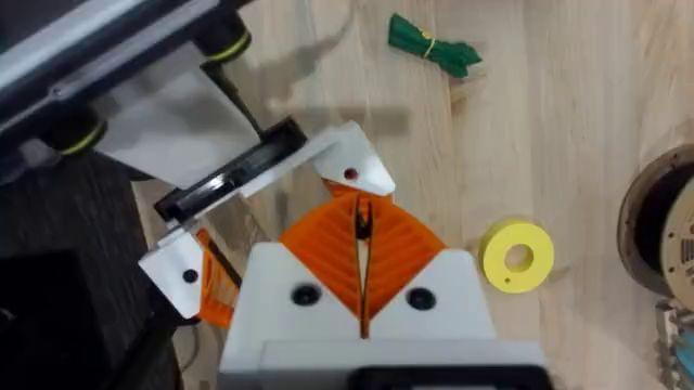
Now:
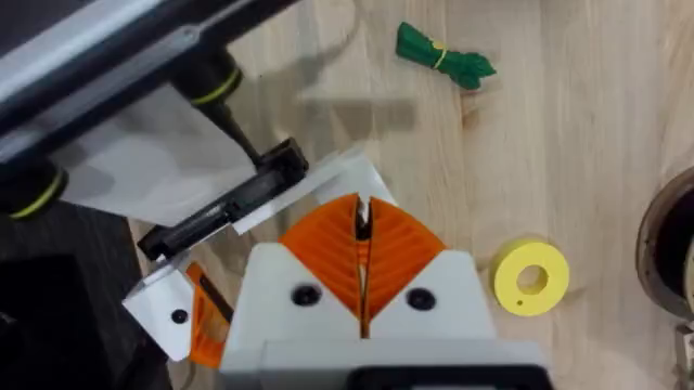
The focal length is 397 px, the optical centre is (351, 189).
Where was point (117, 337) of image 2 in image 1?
[117, 332]
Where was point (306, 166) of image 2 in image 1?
[305, 138]
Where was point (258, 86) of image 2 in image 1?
[258, 74]
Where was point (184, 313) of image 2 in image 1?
[195, 273]
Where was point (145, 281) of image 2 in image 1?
[159, 244]
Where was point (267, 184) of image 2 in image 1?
[270, 151]
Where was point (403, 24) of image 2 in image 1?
[395, 15]
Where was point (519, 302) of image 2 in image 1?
[507, 280]
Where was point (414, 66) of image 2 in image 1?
[406, 55]
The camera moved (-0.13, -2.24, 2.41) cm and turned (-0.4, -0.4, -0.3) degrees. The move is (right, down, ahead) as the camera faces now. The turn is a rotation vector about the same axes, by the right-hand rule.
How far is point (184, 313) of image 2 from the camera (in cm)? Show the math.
In image 1: (195, 273)
Lens distortion: small
Without the rotation = (195, 273) rotated by (0.4, 0.4, 0.3) degrees = (198, 269)
Disparity in y = 269 - 313 = -44 px
Pixels from centre = 269 - 189 = 80 px
Depth = (focal length × move down - pixels from centre × move ahead) / disparity = (397 × (-2.24) - 80 × 2.41) / (-44) = (-889.28 - 192.8) / (-44) = -1082.08 / (-44) = 24.6 cm
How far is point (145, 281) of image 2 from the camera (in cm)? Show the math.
In image 1: (159, 244)
Lens distortion: small
Without the rotation = (159, 244) rotated by (0.4, 0.4, 0.3) degrees = (162, 240)
Disparity in y = 240 - 281 = -41 px
Pixels from centre = 240 - 189 = 51 px
Depth = (focal length × move down - pixels from centre × move ahead) / disparity = (397 × (-2.24) - 51 × 2.41) / (-41) = (-889.28 - 122.91) / (-41) = -1012.19 / (-41) = 24.7 cm
